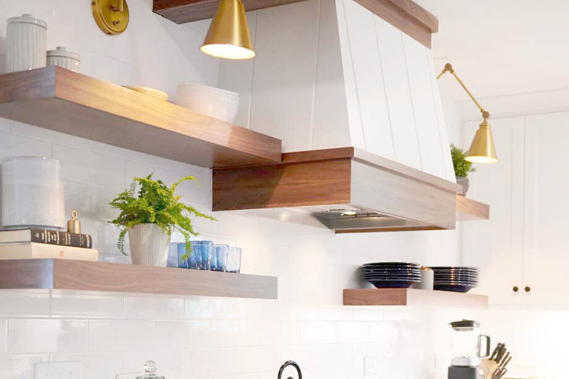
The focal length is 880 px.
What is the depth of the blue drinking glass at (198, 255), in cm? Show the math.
Edge pixels: (201, 240), (201, 270)
Physical size ≈ 9.4 cm
Size in pixels = 270 - 240 = 30 px
Depth = focal length × physical size / size in pixels = 880 × 9.4 / 30 = 275.7 cm
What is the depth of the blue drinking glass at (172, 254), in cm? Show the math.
Edge pixels: (172, 241), (172, 267)
Physical size ≈ 8.0 cm
Size in pixels = 267 - 241 = 26 px
Depth = focal length × physical size / size in pixels = 880 × 8.0 / 26 = 270.8 cm
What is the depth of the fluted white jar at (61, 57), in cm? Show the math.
Edge pixels: (46, 55), (79, 61)
Physical size ≈ 9.3 cm
Size in pixels = √((79 - 46)² + (61 - 55)²) = 34 px
Depth = focal length × physical size / size in pixels = 880 × 9.3 / 34 = 240.7 cm
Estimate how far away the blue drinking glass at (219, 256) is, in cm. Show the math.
Edge pixels: (221, 244), (218, 271)
Physical size ≈ 8.7 cm
Size in pixels = √((221 - 218)² + (271 - 244)²) = 27 px
Depth = focal length × physical size / size in pixels = 880 × 8.7 / 27 = 283.6 cm
